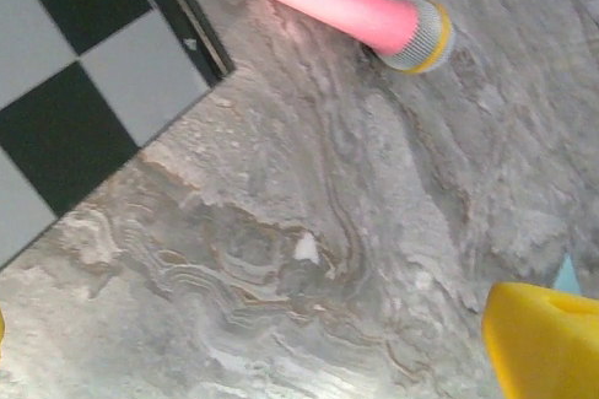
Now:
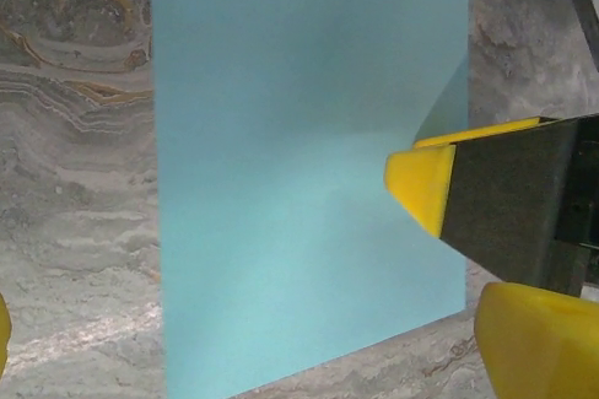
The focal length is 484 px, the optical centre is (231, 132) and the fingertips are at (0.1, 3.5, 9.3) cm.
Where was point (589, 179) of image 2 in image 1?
out of view
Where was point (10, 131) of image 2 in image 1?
[193, 313]
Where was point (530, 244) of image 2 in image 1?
out of view
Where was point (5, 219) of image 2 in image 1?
[172, 378]
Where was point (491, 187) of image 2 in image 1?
out of view
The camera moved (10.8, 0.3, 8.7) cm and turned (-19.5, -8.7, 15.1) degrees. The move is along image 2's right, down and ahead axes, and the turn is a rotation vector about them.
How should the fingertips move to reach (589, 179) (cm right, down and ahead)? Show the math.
Same point in image 1: out of view, so can't triangulate
Depth by eye ≈ 15.8 cm
Right of the camera ≈ 11.9 cm
Down from the camera ≈ 1.6 cm
From the fingertips = (right, down, depth) - fingertips = (11.9, 1.6, 15.8) - (0.1, 3.5, 9.3) = (11.8, -1.9, 6.5) cm
Between the fingers? no
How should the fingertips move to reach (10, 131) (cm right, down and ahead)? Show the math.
Same point in image 1: (193, 313)
Lens distortion: small
Corrected for the turn = (193, 313) rotated by (19.5, 8.7, -15.1) degrees = (291, 136)
Parallax in x = 291 - 10 = 281 px
Pixels from centre = 291 - 231 = 60 px
Depth = (focal length * move right - pixels from centre * move ahead) / parallax = (484 * 10.8 - 60 * 8.7) / 281 = (5227.2 - 522) / 281 = 4705.2 / 281 = 16.7 cm
Right of the camera = (x - centre x) * depth / focal length = (10 - 231) * 16.7 / 484 = -7.6 cm
Down from the camera = (y - centre y) * depth / focal length = (131 - 132) * 16.7 / 484 = 0.0 cm
From the fingertips = (right, down, depth) - fingertips = (-7.6, 0.0, 16.7) - (0.1, 3.5, 9.3) = (-7.7, -3.5, 7.4) cm
Between the fingers? no
